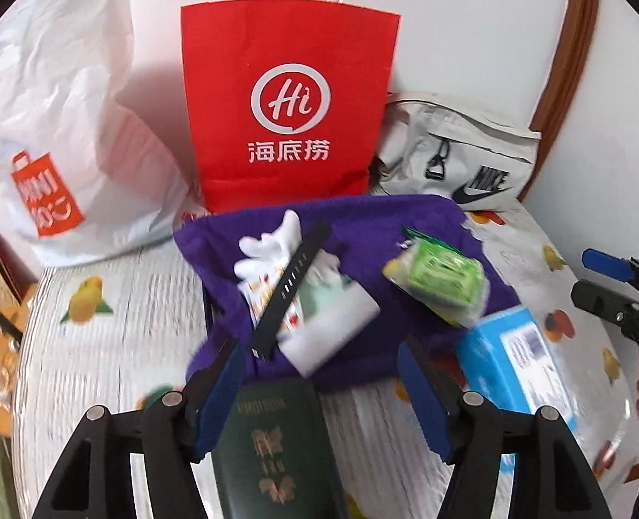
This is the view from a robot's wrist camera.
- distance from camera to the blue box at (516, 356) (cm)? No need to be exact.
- approx. 21 cm
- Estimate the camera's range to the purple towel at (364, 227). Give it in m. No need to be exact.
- approx. 0.37 m
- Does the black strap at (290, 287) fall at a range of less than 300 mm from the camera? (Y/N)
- Y
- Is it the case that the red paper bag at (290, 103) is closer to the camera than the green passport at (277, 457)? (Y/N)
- N
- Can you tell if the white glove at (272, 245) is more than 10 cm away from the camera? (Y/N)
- Y
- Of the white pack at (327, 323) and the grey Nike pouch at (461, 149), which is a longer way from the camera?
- the grey Nike pouch
